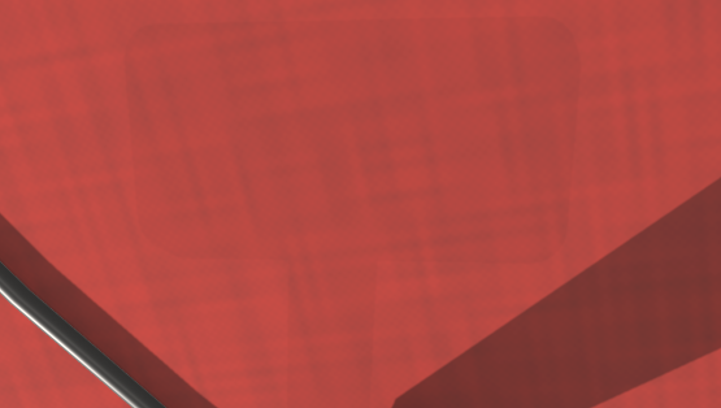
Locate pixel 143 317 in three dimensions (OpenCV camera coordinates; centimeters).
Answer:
(-4.5, 2.4, 17.5)

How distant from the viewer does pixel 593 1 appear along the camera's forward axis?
13.6cm

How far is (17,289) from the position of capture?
175 mm

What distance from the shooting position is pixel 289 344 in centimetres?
17.1

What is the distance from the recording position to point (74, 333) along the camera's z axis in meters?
0.177

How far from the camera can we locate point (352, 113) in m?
0.151

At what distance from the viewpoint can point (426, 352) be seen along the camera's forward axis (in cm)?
16.5

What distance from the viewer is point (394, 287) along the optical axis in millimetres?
161

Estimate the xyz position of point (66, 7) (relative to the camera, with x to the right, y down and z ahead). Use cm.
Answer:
(-5.3, -3.6, 15.5)

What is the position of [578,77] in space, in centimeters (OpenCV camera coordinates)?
(3.7, -2.2, 14.1)

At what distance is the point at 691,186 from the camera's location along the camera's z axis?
0.143 m

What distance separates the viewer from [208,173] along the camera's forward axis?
0.528 ft
